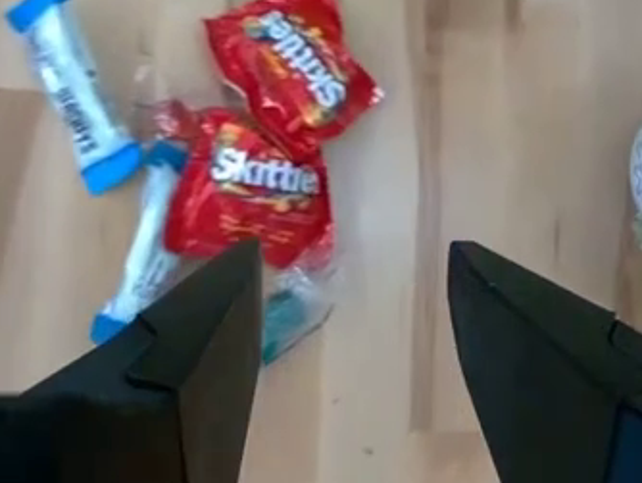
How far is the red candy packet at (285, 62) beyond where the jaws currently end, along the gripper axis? Approximately 7.4 inches.
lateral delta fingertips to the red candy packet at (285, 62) Left: 0.7 inches.
